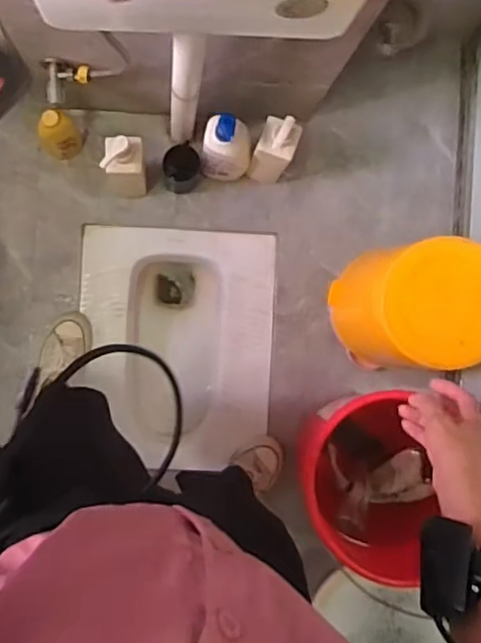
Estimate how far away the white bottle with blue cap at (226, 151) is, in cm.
120.4
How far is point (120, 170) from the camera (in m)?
1.175
